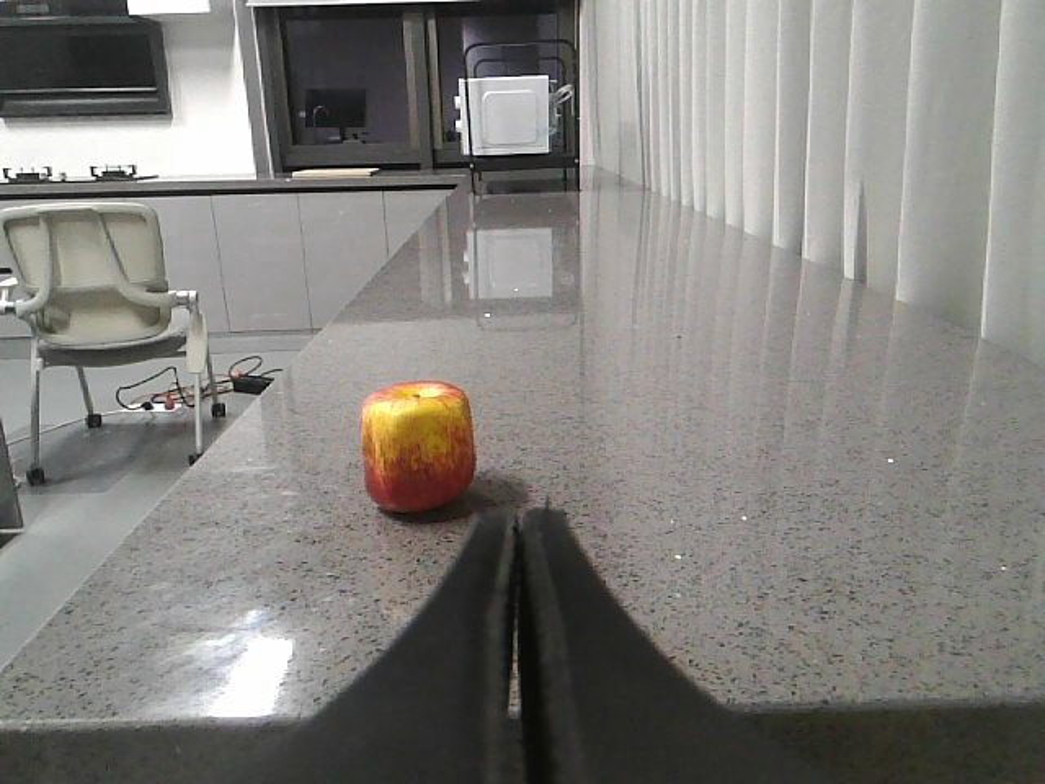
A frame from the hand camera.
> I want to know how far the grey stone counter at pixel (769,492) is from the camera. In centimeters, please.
That's 47cm.
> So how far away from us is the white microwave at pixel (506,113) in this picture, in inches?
It's roughly 108in from the lens.
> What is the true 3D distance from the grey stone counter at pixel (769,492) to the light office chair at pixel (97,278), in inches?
It comes to 100in.
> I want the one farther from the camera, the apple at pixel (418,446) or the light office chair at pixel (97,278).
I think the light office chair.
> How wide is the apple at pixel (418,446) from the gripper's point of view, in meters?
My estimate is 0.06m.
